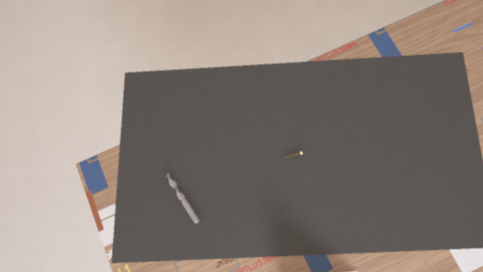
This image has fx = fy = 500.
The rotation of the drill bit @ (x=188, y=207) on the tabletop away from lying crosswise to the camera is 57 deg.
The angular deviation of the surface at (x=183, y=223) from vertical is 90 deg.
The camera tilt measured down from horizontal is 68 deg.
